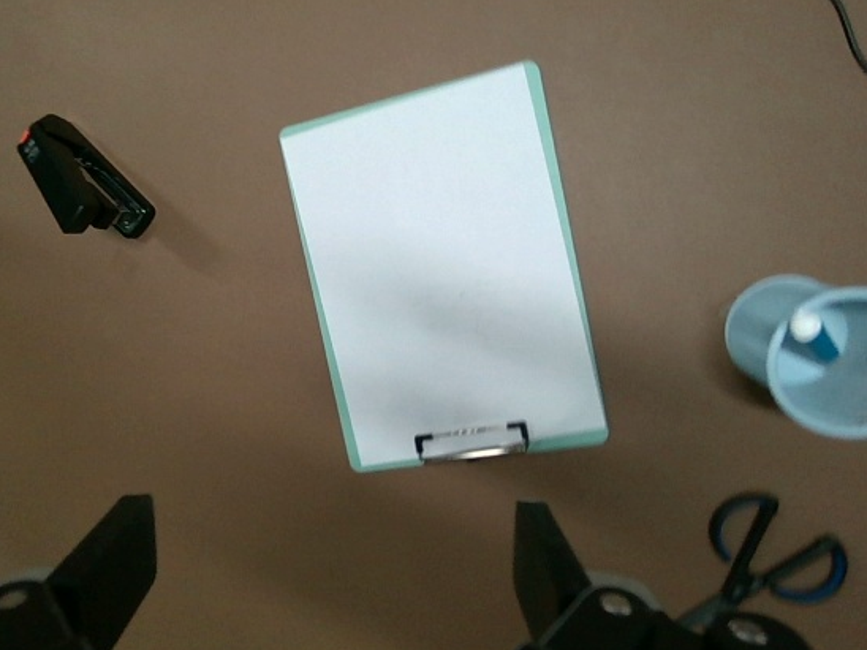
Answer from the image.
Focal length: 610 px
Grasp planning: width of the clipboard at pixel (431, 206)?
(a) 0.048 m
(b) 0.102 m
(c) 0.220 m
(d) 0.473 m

c

